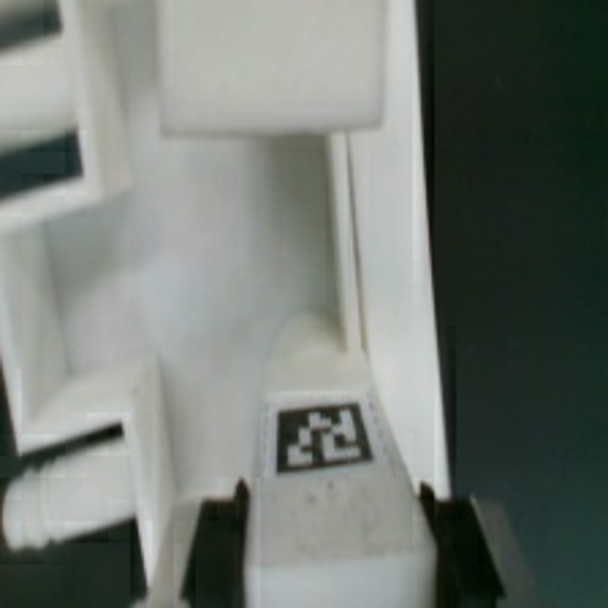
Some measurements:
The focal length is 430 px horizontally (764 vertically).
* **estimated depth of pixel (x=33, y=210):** 0.121 metres
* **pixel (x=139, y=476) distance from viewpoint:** 0.132 metres
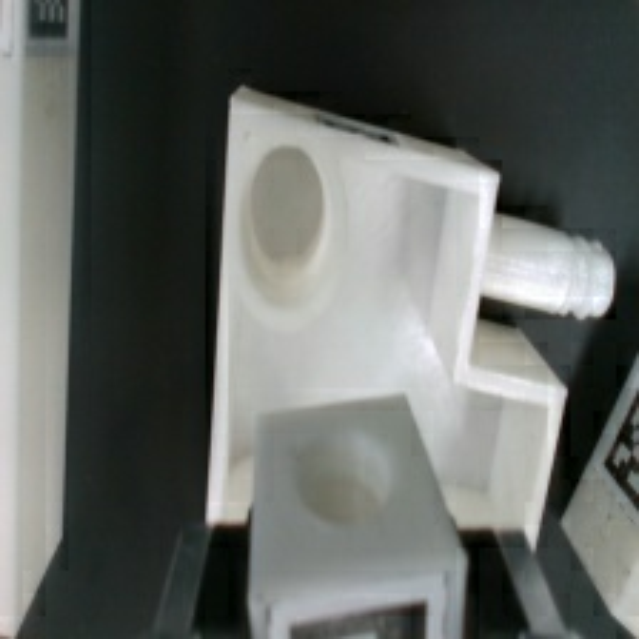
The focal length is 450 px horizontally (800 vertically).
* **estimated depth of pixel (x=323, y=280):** 0.146 metres
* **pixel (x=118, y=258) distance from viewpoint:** 0.149 metres
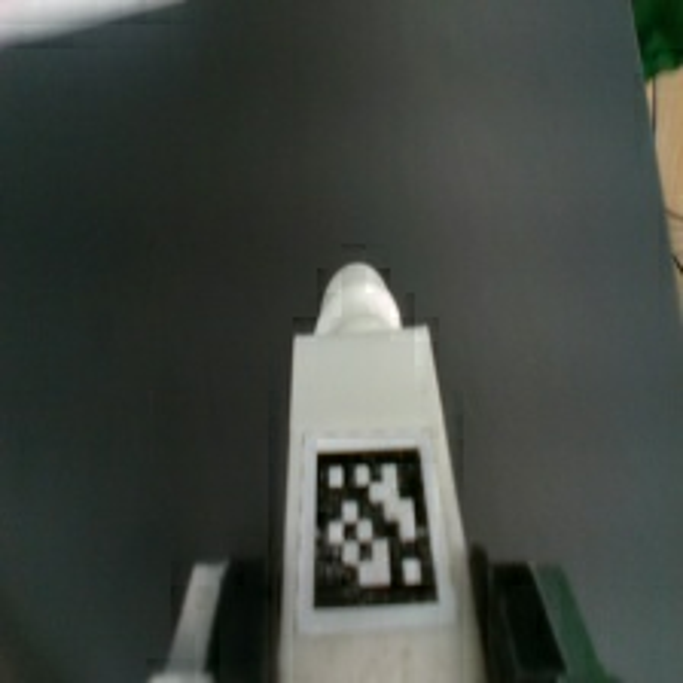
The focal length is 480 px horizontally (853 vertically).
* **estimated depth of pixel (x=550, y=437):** 0.255 metres
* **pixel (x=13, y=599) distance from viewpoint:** 0.207 metres
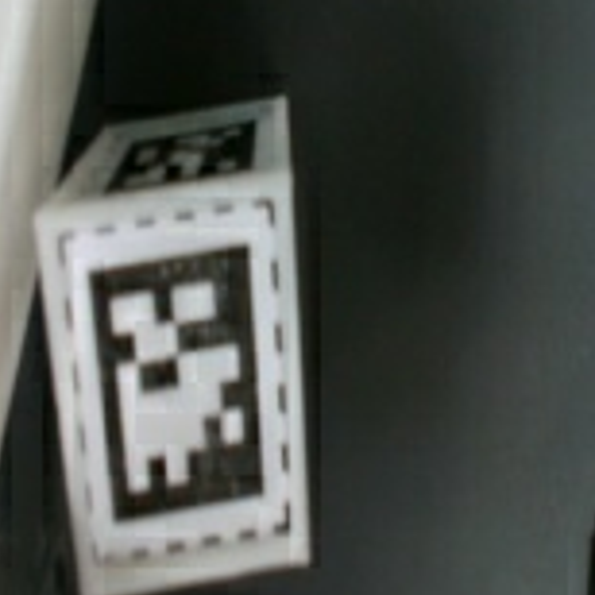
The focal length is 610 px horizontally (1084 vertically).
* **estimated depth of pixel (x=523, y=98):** 0.101 metres
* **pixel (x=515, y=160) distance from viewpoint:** 0.102 metres
